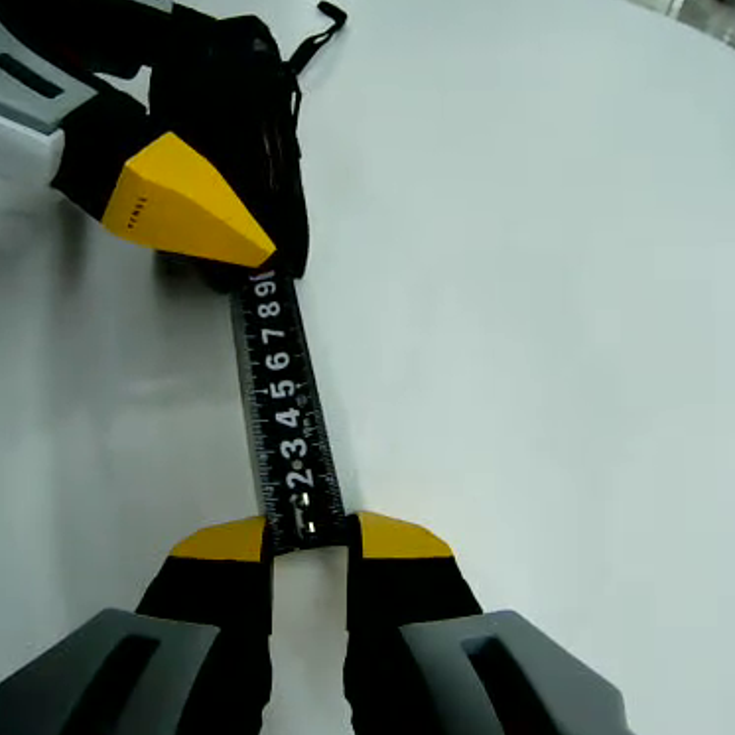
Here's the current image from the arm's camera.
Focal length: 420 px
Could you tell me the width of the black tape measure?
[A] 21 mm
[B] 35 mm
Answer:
A
